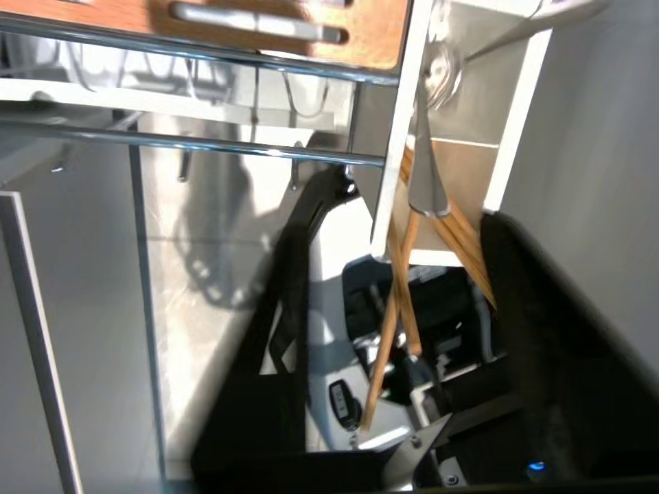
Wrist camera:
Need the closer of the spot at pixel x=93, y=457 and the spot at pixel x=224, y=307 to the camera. spot at pixel x=93, y=457
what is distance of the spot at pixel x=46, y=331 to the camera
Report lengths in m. 0.469
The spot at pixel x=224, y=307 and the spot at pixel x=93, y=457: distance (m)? 0.442
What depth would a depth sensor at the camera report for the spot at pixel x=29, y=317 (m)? 0.439
